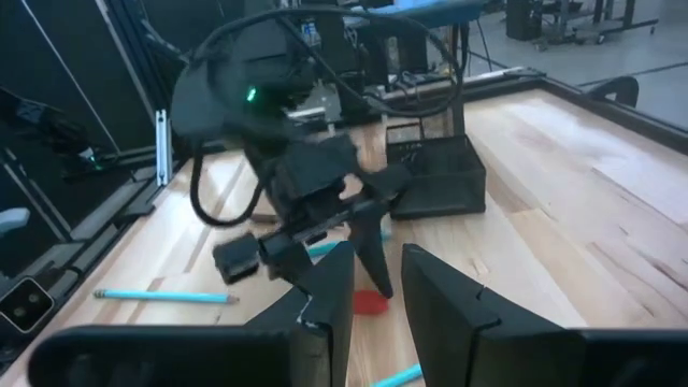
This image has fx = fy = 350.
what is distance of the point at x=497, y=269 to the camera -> about 31.0 centimeters
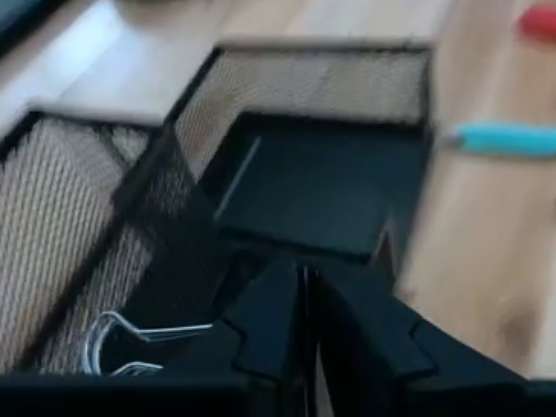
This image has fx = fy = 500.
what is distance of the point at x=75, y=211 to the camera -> about 26.1 centimeters
